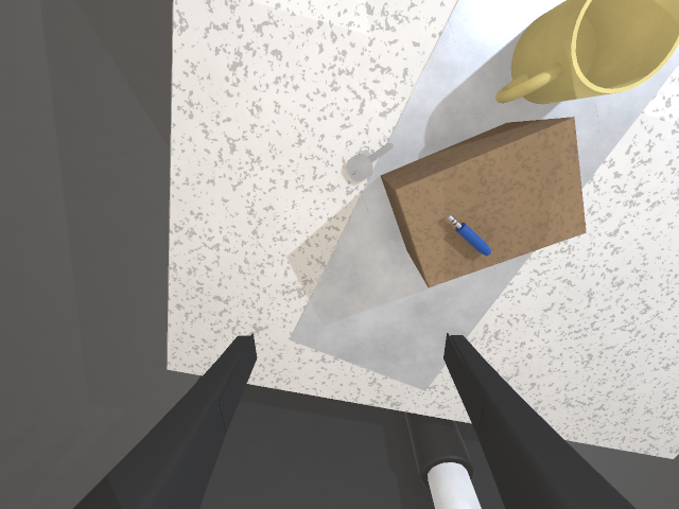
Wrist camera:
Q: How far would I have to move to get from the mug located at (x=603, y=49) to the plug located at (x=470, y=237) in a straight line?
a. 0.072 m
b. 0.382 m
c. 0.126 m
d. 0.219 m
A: d.
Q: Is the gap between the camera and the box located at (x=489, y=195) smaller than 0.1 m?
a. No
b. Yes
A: a.
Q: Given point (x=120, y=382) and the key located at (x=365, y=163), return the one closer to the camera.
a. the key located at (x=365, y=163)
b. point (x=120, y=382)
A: a.
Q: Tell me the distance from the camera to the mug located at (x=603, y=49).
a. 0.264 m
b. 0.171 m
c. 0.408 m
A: a.
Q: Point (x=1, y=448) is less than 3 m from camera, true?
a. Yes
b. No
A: a.
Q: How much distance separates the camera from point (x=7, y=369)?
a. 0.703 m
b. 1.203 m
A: b.
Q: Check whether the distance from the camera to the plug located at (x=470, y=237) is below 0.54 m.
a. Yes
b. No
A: a.
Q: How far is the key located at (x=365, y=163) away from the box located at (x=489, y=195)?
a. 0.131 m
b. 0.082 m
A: a.
